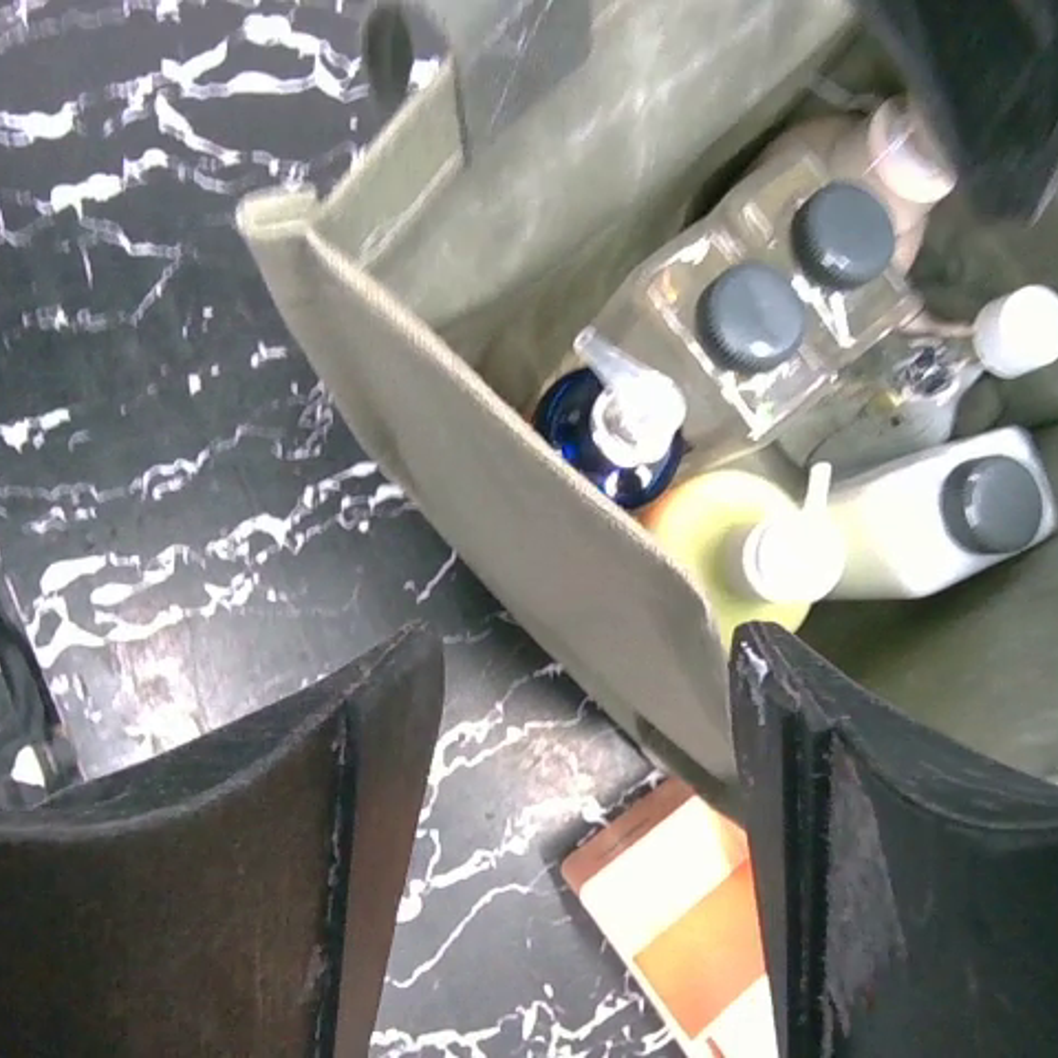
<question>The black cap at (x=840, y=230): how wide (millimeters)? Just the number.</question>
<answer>36</answer>
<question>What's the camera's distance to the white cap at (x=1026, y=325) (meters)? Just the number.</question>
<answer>0.327</answer>
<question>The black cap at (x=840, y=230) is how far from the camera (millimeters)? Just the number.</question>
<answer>289</answer>
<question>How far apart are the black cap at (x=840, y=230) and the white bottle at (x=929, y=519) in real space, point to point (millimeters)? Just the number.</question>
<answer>105</answer>
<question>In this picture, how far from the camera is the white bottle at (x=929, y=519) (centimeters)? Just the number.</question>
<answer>31.1</answer>
